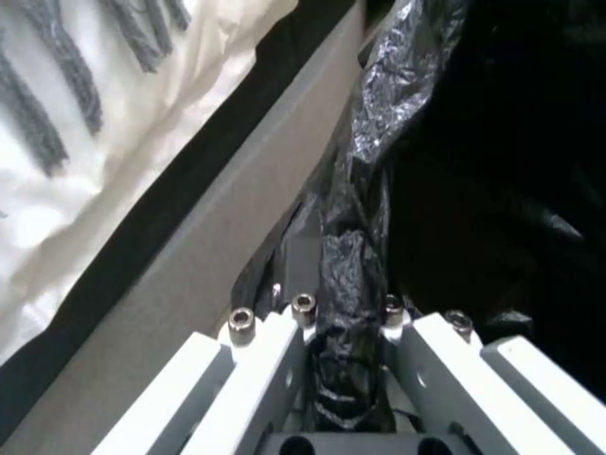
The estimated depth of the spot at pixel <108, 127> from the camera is 27.4cm.
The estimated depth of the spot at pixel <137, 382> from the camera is 41.5cm.
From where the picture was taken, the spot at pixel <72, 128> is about 24.5cm away.
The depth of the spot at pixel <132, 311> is 38.0cm.
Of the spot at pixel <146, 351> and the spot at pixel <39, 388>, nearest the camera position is the spot at pixel <39, 388>.
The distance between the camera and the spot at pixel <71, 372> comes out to 33.0cm.
